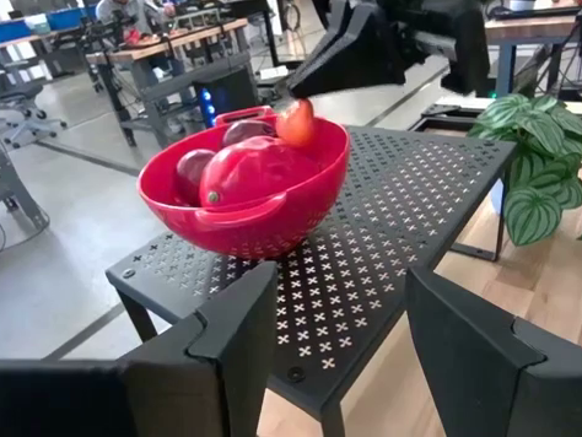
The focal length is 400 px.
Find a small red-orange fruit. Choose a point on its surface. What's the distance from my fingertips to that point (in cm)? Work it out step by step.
Where the fingertips would meet: pixel (345, 289), depth ≈ 11.0 cm
Small red-orange fruit: pixel (296, 122), depth ≈ 30.4 cm
Ahead = object depth - fingertip depth = 30.4 - 11.0 = 19.4 cm
Right of the fingertips ≈ -1.9 cm
Down from the fingertips ≈ -9.4 cm
Total distance = √(ahead² + right² + down²) = √(19.4² + (-1.9)² + (-9.4)²) = 21.6 cm
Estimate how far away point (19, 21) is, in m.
4.081
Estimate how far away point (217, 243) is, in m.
0.248
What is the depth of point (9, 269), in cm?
230.5
